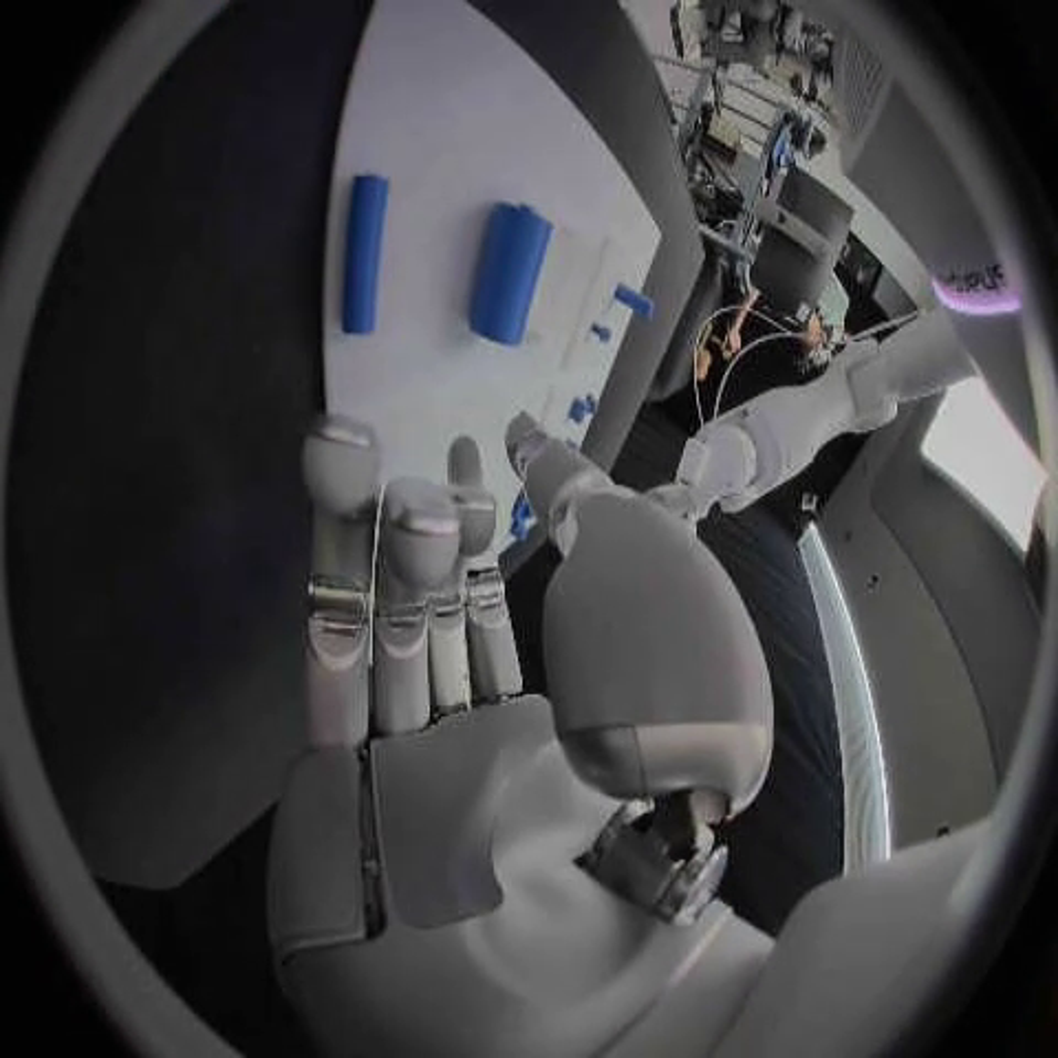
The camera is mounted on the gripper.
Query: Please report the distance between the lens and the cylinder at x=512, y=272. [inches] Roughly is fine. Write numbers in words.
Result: Five inches
